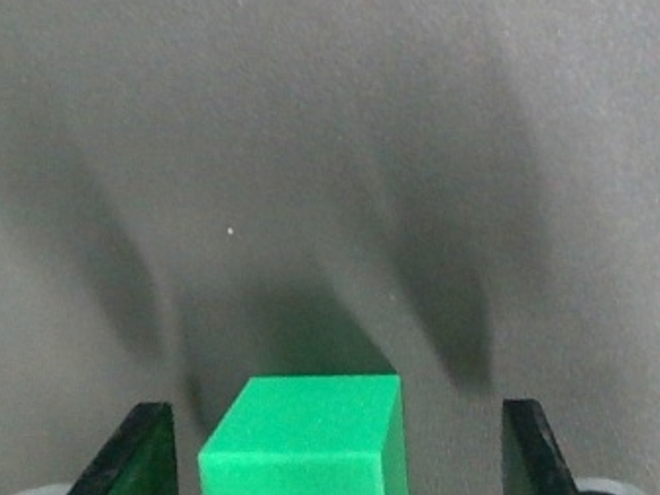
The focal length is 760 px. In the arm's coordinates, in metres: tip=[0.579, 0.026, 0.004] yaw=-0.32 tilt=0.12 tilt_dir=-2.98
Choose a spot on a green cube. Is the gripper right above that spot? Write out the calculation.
Green cube: pixel (305, 464)
Going straight down, the gripper lands at: (339, 467)
Error right in the picture: about 0.000 m
Error up in the picture: about 0.019 m
Picture right, in the arm's axes = (cos(yaw), sin(yaw)) = (cos(-0.32), sin(-0.32)) = (0.949, -0.315)
Picture up, in the arm's axes = (-sin(yaw), cos(yaw)) = (0.315, 0.949)
Move = error right * picture right + error up * picture up = 0.000 * (0.949, -0.315) + 0.019 * (0.315, 0.949) = (0.006, 0.018) m
New position = tip + move = (0.579, 0.026) + (0.006, 0.018) = (0.585, 0.044) m
Length of the move = sqrt(0.006^2 + 0.018^2) = 0.019 m
Lined up (within 0.02 m)? 0.019 < 0.02, so yes
